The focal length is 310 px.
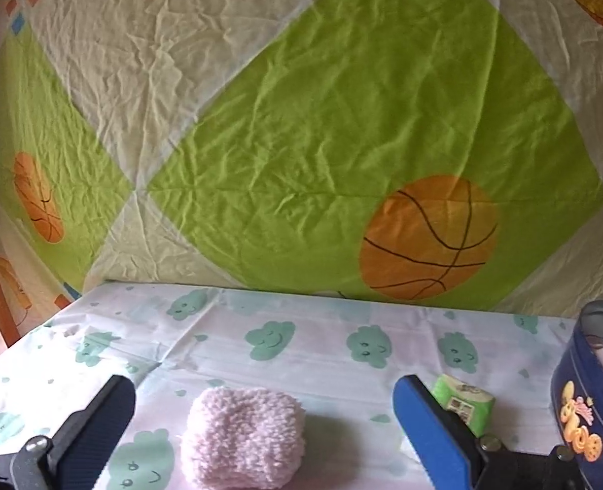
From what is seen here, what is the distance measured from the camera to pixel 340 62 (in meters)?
0.242

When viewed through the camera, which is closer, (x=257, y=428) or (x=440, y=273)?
(x=257, y=428)

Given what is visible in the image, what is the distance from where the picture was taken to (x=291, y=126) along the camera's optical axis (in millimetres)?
269

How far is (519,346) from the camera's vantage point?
26.3cm

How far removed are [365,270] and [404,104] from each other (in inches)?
6.76

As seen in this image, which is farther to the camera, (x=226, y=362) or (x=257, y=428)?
(x=226, y=362)

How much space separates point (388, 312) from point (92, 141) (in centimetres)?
40.7

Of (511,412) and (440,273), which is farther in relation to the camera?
(440,273)

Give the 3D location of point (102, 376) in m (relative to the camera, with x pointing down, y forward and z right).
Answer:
(0.113, 0.217, -0.177)

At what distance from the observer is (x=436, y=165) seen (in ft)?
0.852

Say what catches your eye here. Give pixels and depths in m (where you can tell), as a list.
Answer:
- round blue tin (597,455)
- small green tissue pack (464,402): 0.169 m
- table (323,349): 0.276 m

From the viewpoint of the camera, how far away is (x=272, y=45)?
24.5cm

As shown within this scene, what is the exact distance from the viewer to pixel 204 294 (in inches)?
14.45

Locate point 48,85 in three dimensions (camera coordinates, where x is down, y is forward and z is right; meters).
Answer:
(-0.243, 0.280, -0.333)

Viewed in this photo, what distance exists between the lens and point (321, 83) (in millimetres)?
252

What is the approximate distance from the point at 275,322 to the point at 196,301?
0.361 feet

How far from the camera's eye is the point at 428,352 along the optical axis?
0.267 meters

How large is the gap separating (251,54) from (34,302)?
63.9 centimetres
